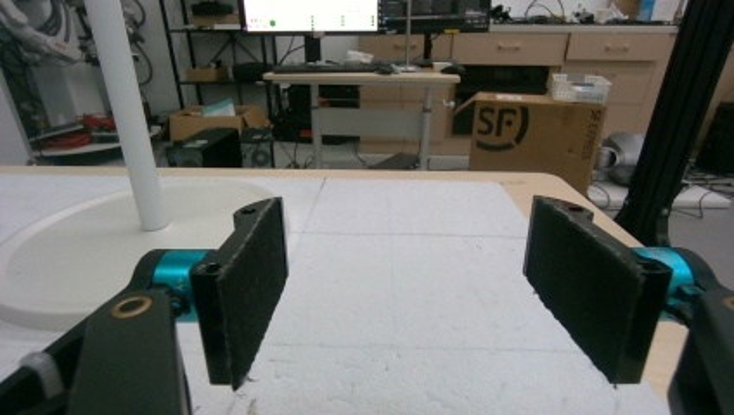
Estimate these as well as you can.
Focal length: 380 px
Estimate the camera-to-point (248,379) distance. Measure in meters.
0.18 meters
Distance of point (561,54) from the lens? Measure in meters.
2.31 meters
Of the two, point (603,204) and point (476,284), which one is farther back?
Point (603,204)
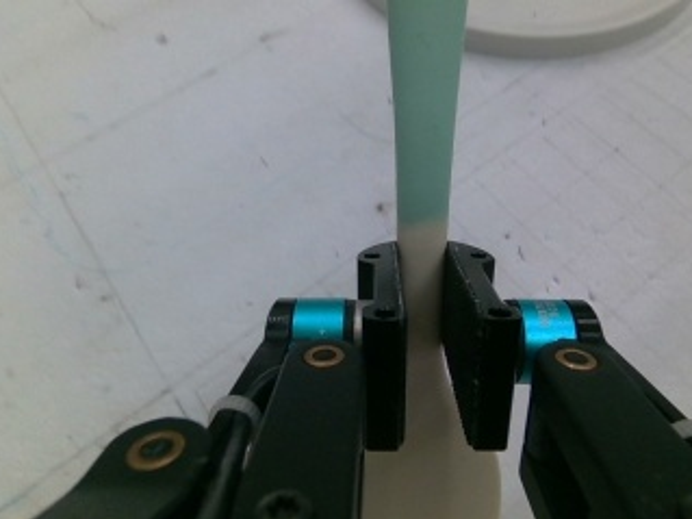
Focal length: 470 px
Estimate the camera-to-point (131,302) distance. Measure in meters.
0.19 meters
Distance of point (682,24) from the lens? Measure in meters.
0.22 meters
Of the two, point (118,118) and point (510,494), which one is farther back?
Point (118,118)
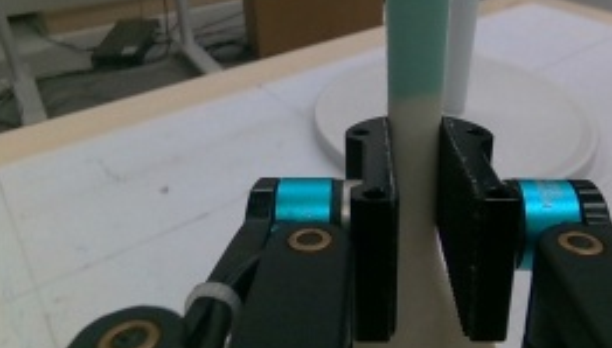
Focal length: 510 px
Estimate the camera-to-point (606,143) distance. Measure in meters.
0.34 meters
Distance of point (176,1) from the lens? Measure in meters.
1.90 meters
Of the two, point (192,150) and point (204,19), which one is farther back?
Point (204,19)
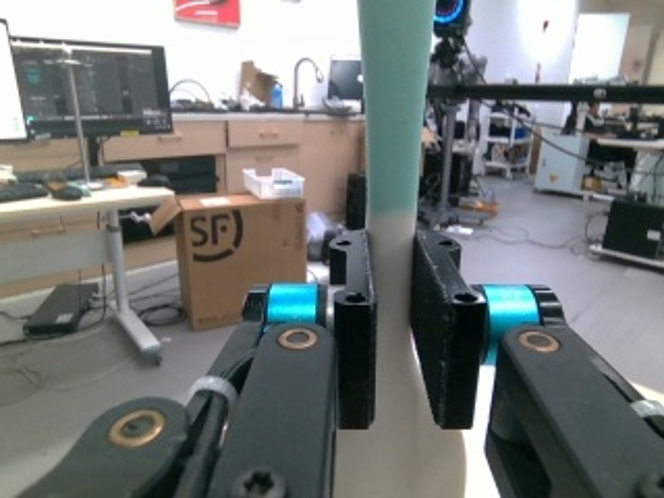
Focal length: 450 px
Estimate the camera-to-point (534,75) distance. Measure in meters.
4.97 meters
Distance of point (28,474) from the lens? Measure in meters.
1.19 meters
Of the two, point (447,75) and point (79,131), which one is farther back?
Point (79,131)
